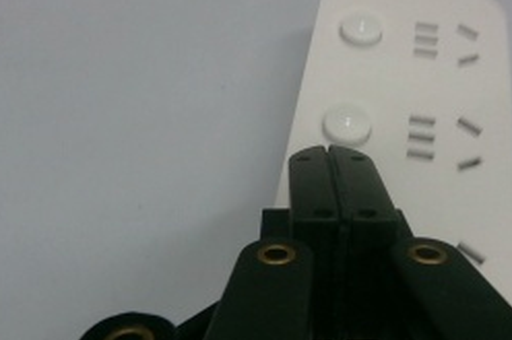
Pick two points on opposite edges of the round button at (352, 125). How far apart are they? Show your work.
Actual size ≈ 1.5 cm
Opposite edges: (323, 125), (370, 125)
Size in pixels = 370 - 323 = 47 px
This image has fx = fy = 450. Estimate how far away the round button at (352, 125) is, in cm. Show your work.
Depth = focal length * actual size / size in pixels = 450 * 1.5 / 47 = 14.4 cm
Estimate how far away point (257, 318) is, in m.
0.06
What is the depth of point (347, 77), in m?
0.15
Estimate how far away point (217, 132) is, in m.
0.17
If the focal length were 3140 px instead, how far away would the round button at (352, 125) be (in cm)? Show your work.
Depth = focal length * actual size / size in pixels = 3140 * 1.5 / 47 = 100.2 cm
